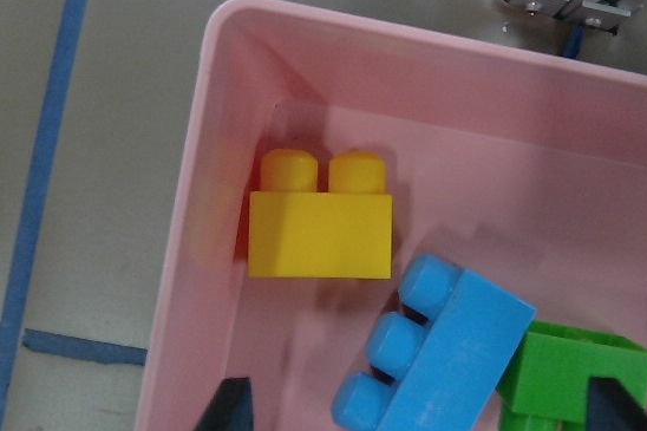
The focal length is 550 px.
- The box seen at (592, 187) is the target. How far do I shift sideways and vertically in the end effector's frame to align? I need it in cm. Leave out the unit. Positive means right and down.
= [9.8, -4.4]
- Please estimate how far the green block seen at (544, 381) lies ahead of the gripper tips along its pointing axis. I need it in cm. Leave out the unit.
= 8.2
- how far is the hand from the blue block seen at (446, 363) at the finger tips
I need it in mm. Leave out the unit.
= 87
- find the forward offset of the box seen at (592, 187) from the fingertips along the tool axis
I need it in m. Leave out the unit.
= 0.135
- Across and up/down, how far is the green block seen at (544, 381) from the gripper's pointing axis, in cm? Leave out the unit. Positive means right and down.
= [6.1, 3.9]
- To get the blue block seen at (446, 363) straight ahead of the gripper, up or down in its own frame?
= down
